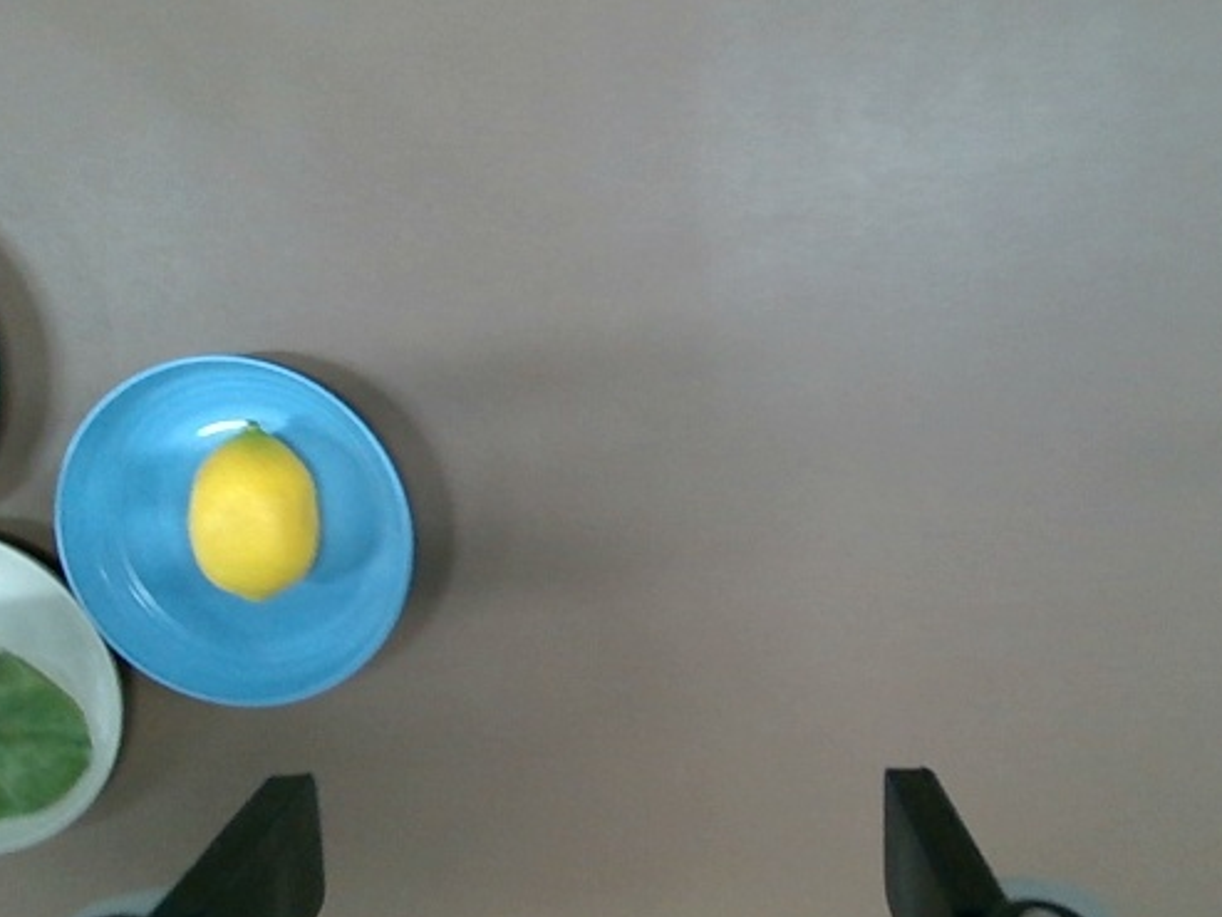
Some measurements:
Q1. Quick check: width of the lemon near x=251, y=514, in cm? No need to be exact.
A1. 7 cm

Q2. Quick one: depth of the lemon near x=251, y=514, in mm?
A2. 478 mm

